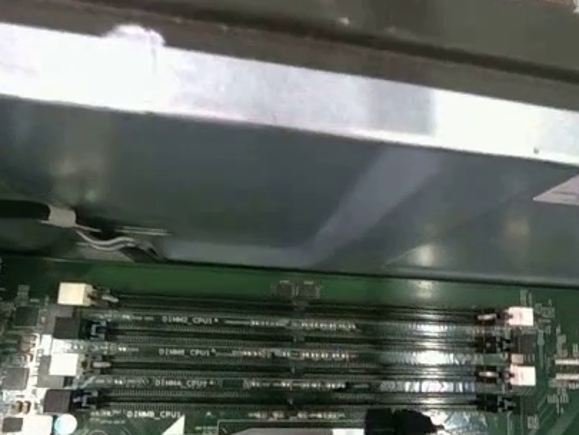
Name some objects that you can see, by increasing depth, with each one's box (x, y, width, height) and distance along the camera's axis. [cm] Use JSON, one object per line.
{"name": "black memory slot", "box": [99, 389, 384, 22], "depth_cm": 17.7}
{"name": "black memory slot", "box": [109, 356, 390, 23], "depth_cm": 19.0}
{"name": "black memory slot", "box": [84, 369, 404, 26], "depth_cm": 20.3}

